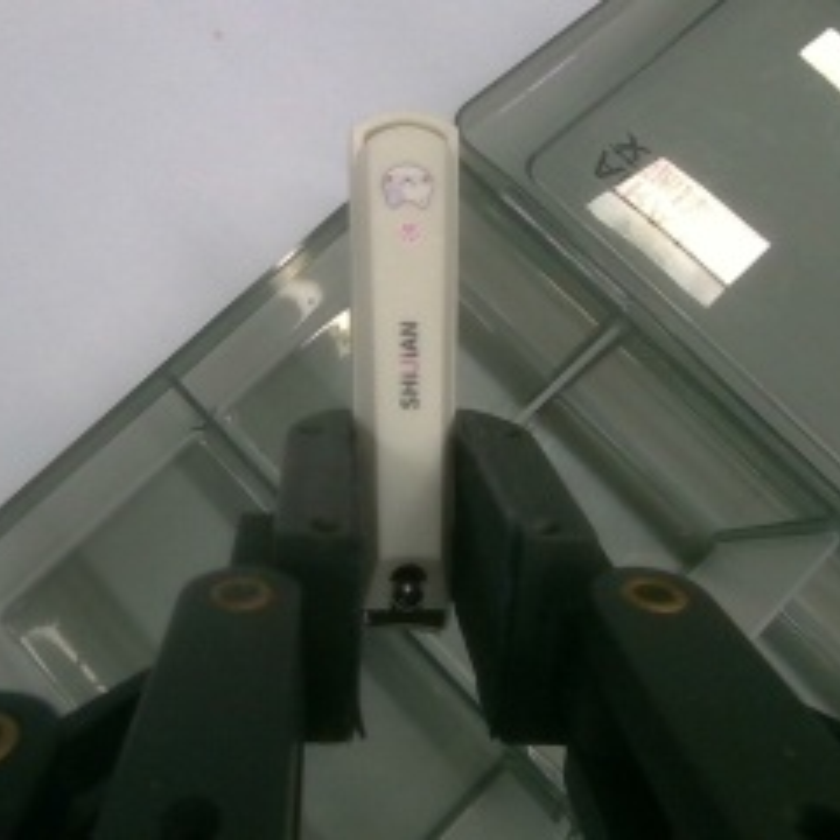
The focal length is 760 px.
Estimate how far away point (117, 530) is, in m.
0.165
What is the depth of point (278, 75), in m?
0.188
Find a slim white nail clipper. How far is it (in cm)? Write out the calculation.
Location: (400, 208)
Edges: (404, 117), (404, 621)
Span in the image = 621 - 117 = 504 px
Actual span ≈ 5.8 cm
Distance from the camera = focal length * actual span / span in the image = 760 * 5.8 / 504 = 8.7 cm
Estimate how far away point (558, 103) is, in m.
0.171
